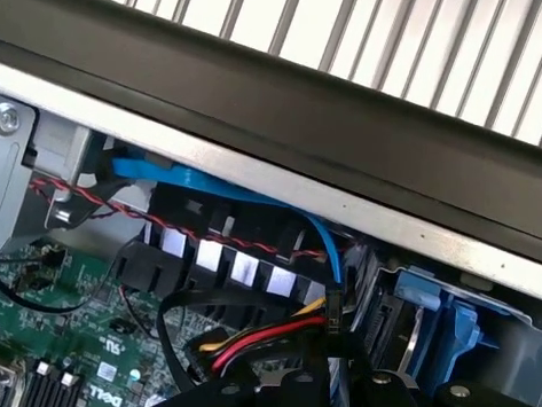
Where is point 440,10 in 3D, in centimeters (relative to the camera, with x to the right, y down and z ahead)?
(12.1, -13.7, 31.7)

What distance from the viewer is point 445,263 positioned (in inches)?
5.89

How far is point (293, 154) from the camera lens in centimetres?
15.9

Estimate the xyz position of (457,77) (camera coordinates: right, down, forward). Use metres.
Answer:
(0.132, -0.089, 0.314)

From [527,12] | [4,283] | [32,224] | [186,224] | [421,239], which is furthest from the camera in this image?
[4,283]

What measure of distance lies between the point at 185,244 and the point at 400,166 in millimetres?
135

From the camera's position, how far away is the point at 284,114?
0.520 ft

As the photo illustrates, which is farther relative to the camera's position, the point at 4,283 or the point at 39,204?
the point at 4,283

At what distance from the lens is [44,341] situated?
348mm

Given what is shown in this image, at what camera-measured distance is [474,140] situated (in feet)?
0.49

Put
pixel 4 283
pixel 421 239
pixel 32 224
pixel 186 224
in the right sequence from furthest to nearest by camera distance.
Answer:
1. pixel 4 283
2. pixel 32 224
3. pixel 186 224
4. pixel 421 239

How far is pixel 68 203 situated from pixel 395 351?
14.3 centimetres

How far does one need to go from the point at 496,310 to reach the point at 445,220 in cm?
6.1

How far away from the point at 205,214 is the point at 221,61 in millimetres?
95

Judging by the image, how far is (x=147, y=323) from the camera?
33.2cm

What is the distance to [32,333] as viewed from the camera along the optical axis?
0.35 metres

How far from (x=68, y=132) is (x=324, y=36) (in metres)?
0.19

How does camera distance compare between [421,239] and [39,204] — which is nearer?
[421,239]

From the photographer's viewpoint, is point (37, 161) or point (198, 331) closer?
point (37, 161)

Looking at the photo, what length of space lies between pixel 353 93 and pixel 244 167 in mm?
46

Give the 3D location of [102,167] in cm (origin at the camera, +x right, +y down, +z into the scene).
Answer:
(-7.4, -1.6, 20.4)

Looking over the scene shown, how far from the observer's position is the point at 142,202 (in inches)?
9.78

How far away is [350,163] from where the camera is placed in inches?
6.06
